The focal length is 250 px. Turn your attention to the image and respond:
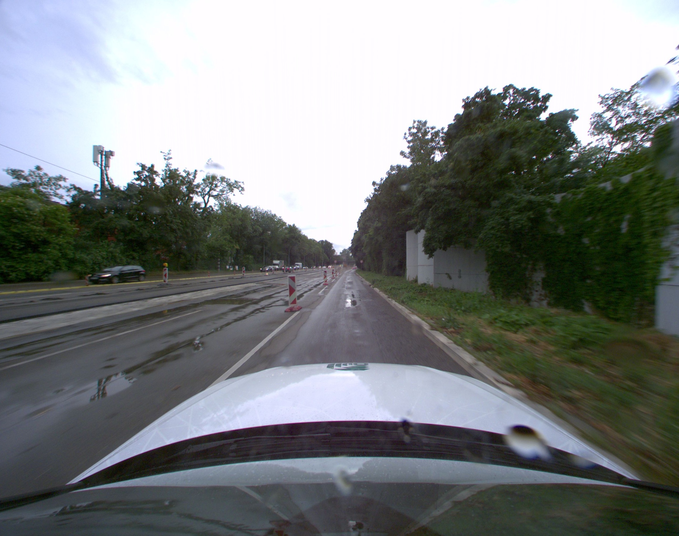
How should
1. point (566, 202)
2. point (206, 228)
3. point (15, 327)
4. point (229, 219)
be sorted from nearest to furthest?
point (15, 327), point (566, 202), point (206, 228), point (229, 219)

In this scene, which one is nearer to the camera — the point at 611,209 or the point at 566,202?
the point at 611,209

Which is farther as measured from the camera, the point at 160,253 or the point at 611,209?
the point at 160,253

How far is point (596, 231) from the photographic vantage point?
8.17m

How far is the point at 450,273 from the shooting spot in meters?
14.7

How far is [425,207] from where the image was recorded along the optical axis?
12.4m

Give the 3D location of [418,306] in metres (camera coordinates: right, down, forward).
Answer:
(2.43, 1.30, 8.34)

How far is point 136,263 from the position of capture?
27.6 m

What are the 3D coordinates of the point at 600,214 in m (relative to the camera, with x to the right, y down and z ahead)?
(8.09, -1.62, 8.02)

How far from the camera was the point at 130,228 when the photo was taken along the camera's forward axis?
26.2 meters

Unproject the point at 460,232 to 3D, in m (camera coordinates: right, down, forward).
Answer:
(4.85, -1.41, 10.57)

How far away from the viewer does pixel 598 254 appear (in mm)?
8011

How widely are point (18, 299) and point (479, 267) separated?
21.0 metres

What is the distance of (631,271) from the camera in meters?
6.91

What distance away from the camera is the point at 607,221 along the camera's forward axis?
781 centimetres

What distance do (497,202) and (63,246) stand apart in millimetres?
31087

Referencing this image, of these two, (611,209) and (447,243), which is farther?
(447,243)

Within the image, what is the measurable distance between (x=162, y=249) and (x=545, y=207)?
45142 mm

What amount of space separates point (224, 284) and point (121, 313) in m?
11.5

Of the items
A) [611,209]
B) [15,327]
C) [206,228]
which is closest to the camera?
[15,327]

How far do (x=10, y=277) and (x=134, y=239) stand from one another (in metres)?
11.7

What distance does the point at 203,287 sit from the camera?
17306mm

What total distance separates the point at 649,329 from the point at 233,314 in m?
10.3
